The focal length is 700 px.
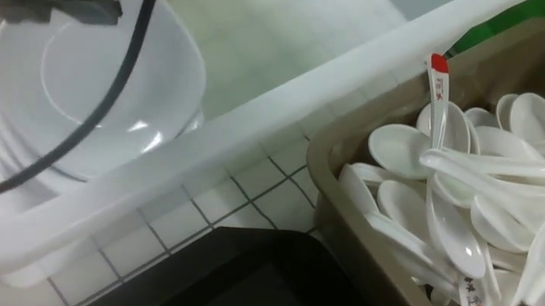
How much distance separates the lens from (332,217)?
0.496 metres

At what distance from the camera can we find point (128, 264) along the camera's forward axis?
50.3 cm

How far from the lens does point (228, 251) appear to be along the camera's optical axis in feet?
1.631

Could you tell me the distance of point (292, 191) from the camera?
0.571m

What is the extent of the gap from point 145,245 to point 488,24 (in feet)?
1.198

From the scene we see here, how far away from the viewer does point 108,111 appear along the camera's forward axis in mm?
474

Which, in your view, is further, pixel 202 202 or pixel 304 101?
pixel 202 202

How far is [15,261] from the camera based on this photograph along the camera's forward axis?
1.129 feet

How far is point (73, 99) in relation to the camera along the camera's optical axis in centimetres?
47.7

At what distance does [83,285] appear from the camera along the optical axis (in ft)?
1.597

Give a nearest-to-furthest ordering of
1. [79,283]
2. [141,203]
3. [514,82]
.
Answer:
1. [141,203]
2. [79,283]
3. [514,82]

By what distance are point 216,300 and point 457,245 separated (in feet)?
0.580

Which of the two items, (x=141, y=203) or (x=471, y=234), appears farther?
(x=471, y=234)

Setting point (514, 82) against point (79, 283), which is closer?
point (79, 283)

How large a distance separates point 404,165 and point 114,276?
224mm

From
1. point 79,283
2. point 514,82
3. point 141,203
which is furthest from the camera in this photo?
point 514,82

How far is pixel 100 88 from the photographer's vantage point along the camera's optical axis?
1.591 ft

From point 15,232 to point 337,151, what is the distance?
23.5 centimetres

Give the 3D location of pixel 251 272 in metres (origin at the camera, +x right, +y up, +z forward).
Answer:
(-0.015, -0.089, 0.519)

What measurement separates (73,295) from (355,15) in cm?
38.5

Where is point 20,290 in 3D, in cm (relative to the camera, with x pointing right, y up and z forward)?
(-16.9, -9.3, 47.3)

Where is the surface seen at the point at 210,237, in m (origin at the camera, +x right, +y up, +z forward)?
(-0.044, -0.060, 0.498)

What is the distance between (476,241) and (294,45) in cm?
25.2
